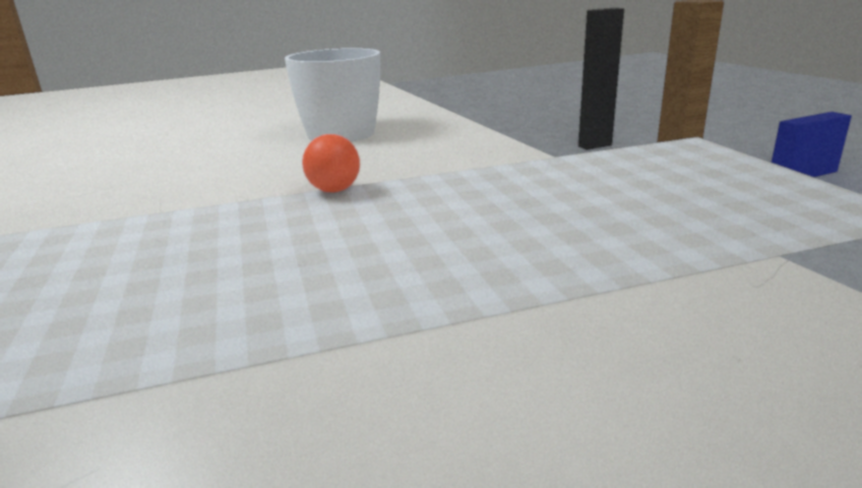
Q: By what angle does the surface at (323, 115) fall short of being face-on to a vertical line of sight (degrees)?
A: around 79°
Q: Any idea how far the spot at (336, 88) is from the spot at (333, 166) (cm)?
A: around 15.1 cm
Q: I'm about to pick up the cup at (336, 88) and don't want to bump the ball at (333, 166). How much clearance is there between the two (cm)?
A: around 11.0 cm
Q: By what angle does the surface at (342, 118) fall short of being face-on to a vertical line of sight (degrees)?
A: around 79°
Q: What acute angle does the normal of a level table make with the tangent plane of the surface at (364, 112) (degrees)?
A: around 11°
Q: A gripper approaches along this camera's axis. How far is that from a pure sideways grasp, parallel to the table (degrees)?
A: around 25°
